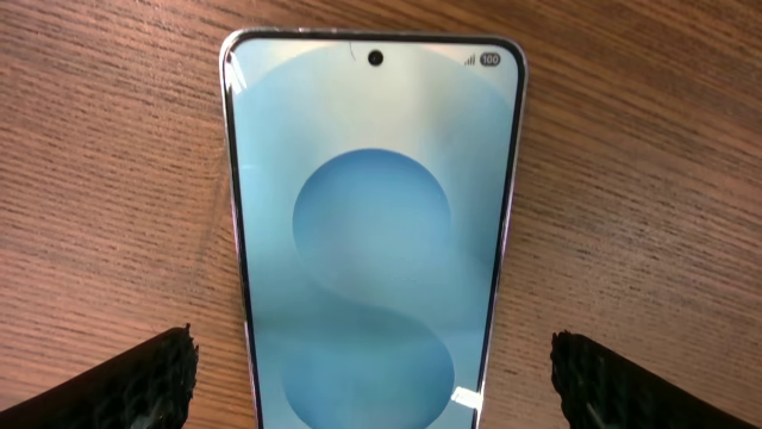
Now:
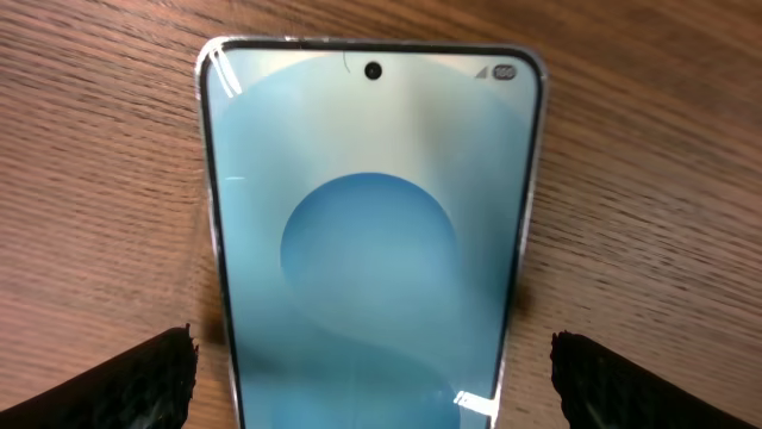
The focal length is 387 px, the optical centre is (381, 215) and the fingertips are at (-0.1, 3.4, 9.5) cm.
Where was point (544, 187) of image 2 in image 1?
[527, 164]
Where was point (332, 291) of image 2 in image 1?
[339, 256]
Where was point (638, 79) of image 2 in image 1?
[610, 66]
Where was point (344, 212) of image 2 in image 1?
[350, 184]
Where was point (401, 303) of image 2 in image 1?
[400, 267]
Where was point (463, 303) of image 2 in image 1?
[456, 268]
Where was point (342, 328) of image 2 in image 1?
[348, 290]
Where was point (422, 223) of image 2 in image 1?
[417, 194]
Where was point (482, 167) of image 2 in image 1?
[472, 145]
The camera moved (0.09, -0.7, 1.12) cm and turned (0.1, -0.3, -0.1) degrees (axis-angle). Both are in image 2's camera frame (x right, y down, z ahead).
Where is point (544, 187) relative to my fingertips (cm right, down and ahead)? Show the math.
Same point in image 1: (527, 164)
Lens distortion: small
Without the rotation = (527, 164) rotated by (-0.1, 0.3, 0.1) degrees = (529, 165)
Shift in y = 165 - 187 = -22 px
Pixels from centre = 165 - 215 = -50 px
Depth = (focal length × move down - pixels from centre × move ahead) / shift = (387 × (-0.7) - (-50) × 1.12) / (-22) = (-270.9 - (-56)) / (-22) = -214.9 / (-22) = 9.8 cm
Right of the camera = (x - centre x) × depth / focal length = (544 - 381) × 9.8 / 387 = 4.1 cm
Down from the camera = (y - centre y) × depth / focal length = (187 - 215) × 9.8 / 387 = -0.7 cm
Offset = (right, down, depth) - fingertips = (4.1, -0.7, 9.8) - (-0.1, 3.4, 9.5) = (4.2, -4.1, 0.3) cm
If I closed now, would that point be between the fingertips? no
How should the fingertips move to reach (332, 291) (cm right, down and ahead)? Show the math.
Same point in image 1: (339, 256)
Lens distortion: small
Without the rotation = (339, 256) rotated by (-0.1, 0.3, 0.1) degrees = (341, 257)
Shift in y = 257 - 291 = -34 px
Pixels from centre = 257 - 215 = 42 px
Depth = (focal length × move down - pixels from centre × move ahead) / shift = (387 × (-0.7) - 42 × 1.12) / (-34) = (-270.9 - 47.04) / (-34) = -317.94 / (-34) = 9.4 cm
Right of the camera = (x - centre x) × depth / focal length = (332 - 381) × 9.4 / 387 = -1.2 cm
Down from the camera = (y - centre y) × depth / focal length = (291 - 215) × 9.4 / 387 = 1.8 cm
Offset = (right, down, depth) - fingertips = (-1.2, 1.8, 9.4) - (-0.1, 3.4, 9.5) = (-1.1, -1.6, -0.1) cm
If I closed now, would that point be between the fingertips? maybe
